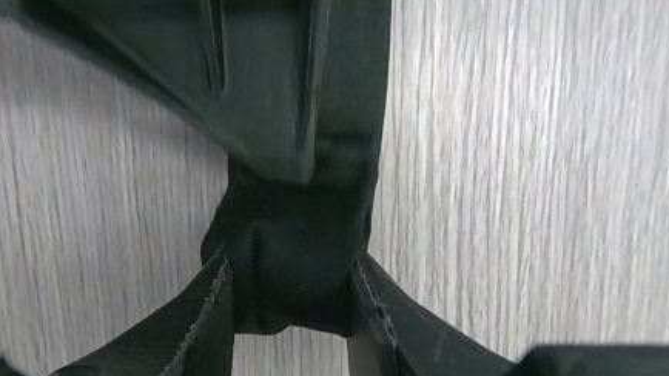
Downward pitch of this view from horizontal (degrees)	79
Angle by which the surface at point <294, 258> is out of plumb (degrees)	63
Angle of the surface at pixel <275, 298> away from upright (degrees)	87
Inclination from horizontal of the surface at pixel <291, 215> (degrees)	63
